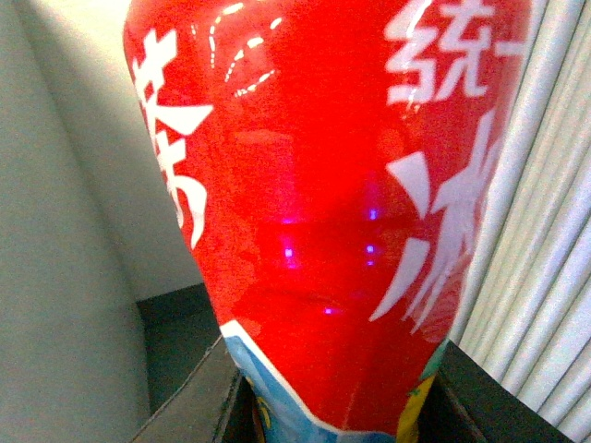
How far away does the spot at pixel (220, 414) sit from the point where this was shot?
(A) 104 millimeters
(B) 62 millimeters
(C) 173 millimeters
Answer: (B) 62 millimeters
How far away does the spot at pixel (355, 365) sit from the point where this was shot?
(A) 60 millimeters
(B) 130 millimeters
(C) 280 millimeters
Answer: (A) 60 millimeters
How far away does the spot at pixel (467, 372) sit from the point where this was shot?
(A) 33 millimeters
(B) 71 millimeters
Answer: (B) 71 millimeters
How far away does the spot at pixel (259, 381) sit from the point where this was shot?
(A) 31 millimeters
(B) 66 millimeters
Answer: (B) 66 millimeters
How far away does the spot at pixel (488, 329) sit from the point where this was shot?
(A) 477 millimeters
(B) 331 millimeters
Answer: (A) 477 millimeters
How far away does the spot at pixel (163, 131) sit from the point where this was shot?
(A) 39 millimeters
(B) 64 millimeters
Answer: (B) 64 millimeters
